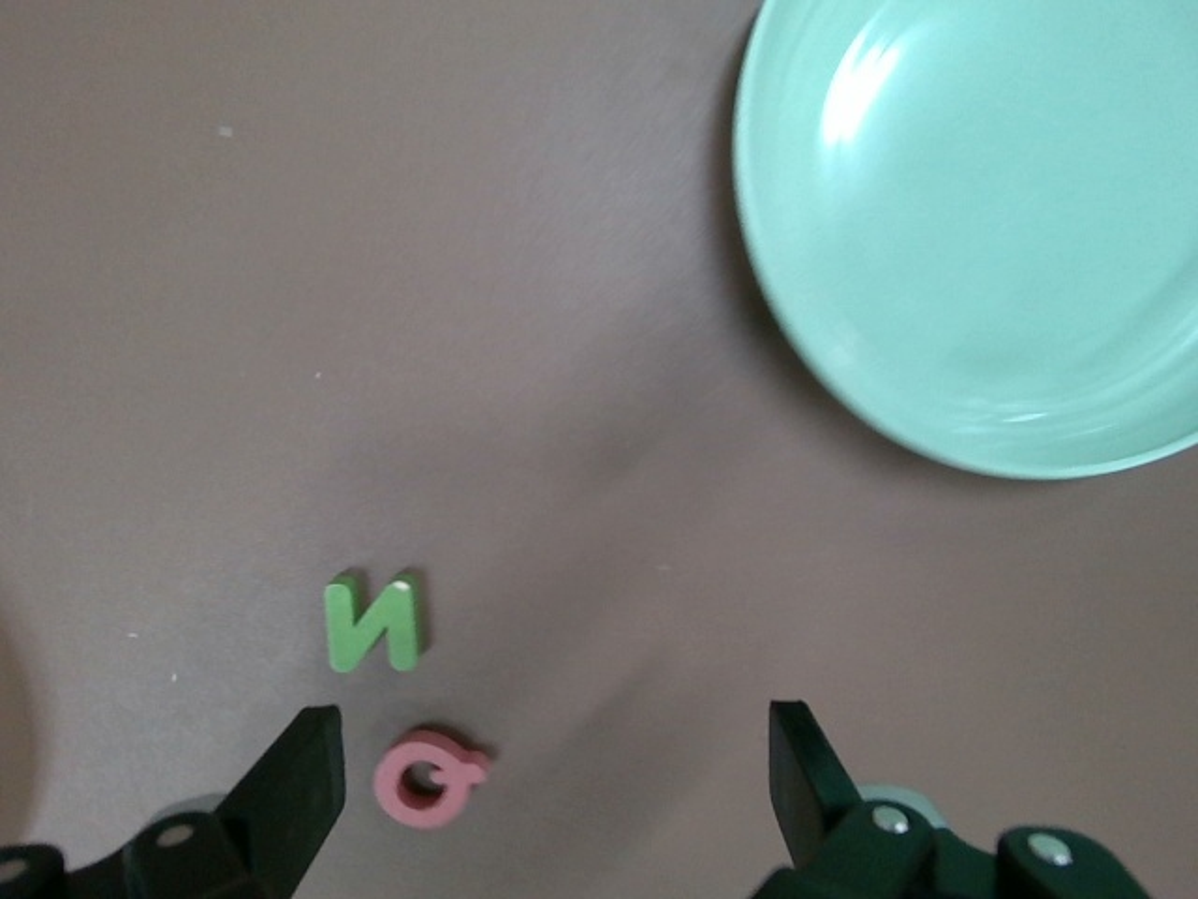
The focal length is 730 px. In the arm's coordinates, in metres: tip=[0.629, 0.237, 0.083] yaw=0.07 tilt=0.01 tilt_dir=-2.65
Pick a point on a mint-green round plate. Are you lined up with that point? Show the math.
Mint-green round plate: pixel (974, 225)
Going straight down, the gripper lands at: (572, 594)
Error right in the image ≈ 0.132 m
Error up in the image ≈ 0.123 m
Image right, in the arm's axes = (cos(yaw), sin(yaw)) = (cos(0.07), sin(0.07)) = (0.998, 0.070)
Image up, in the arm's axes = (-sin(yaw), cos(yaw)) = (-0.070, 0.998)
Move = error right · image right + error up · image up = 0.132 · (0.998, 0.070) + 0.123 · (-0.070, 0.998) = (0.123, 0.132) m
Target = tip + move = (0.629, 0.237) + (0.123, 0.132) = (0.752, 0.369) m
Distance to move = √(0.123² + 0.132²) = 0.180 m
Lined up (within 0.02 m)? 0.180 ≥ 0.02, so no
